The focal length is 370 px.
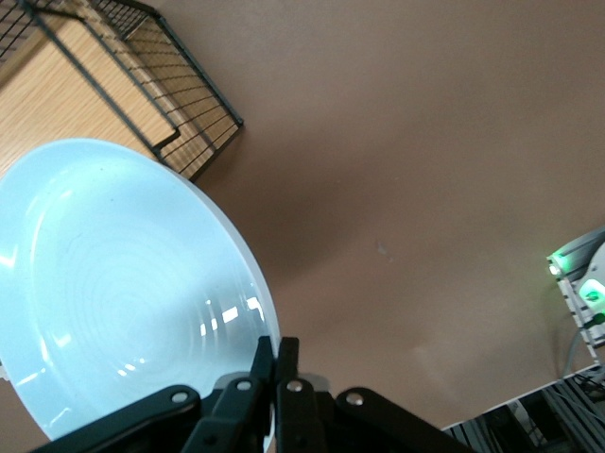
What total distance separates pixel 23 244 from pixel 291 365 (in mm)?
156

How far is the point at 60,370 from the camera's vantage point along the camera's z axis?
0.665 feet

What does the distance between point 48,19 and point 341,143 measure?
31.6 centimetres

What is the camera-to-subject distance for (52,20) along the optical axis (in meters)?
0.254

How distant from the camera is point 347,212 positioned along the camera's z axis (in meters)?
0.511

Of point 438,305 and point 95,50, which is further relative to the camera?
point 438,305

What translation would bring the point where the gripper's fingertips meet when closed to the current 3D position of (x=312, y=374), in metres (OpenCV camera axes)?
(0.024, 0.197, 0.476)

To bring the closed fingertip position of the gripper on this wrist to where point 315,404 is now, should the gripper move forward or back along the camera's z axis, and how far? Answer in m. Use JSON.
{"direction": "back", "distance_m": 0.055}

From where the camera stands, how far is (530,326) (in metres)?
0.601

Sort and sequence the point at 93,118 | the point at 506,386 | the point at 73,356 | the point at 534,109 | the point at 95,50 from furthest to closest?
the point at 506,386 → the point at 534,109 → the point at 93,118 → the point at 95,50 → the point at 73,356

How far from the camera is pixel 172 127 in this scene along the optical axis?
11.76 inches

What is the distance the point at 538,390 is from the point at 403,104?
58.6cm

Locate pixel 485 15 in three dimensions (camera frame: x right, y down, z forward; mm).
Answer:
(204, -240, 409)

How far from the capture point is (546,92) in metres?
0.444

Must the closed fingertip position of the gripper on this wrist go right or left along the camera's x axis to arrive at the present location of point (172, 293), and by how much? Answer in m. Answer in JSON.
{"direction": "left", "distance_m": 0.054}

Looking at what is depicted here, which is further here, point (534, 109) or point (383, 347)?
point (383, 347)

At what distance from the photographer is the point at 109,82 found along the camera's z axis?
0.943 ft

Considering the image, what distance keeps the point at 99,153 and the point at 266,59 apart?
320 mm

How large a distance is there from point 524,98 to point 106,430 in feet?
1.713

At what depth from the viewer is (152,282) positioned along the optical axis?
0.180 metres

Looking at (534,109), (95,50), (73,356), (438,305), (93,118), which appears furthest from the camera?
(438,305)

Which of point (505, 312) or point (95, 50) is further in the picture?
point (505, 312)

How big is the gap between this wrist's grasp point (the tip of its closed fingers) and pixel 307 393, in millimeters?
51

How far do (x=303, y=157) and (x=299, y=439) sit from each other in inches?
16.33

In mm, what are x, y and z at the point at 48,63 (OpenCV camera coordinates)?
(-199, -128, 281)

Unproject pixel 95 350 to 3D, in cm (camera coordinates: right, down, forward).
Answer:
(-11.5, 6.8, 20.0)

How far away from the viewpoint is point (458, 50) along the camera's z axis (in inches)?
16.68
